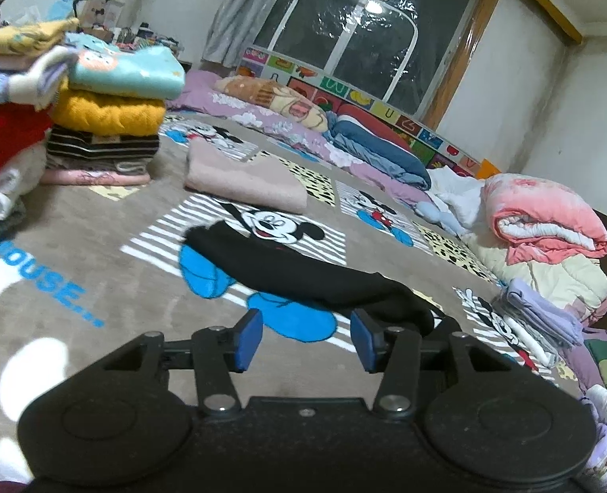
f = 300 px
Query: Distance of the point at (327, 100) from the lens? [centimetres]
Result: 158.8 centimetres
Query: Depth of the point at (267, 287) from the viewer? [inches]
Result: 13.6 inches
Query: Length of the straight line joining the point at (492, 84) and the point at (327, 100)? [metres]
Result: 1.149 metres
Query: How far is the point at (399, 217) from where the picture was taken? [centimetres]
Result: 98.0 centimetres
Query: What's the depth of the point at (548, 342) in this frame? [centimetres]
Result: 52.0 centimetres
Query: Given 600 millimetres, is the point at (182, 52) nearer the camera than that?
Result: No
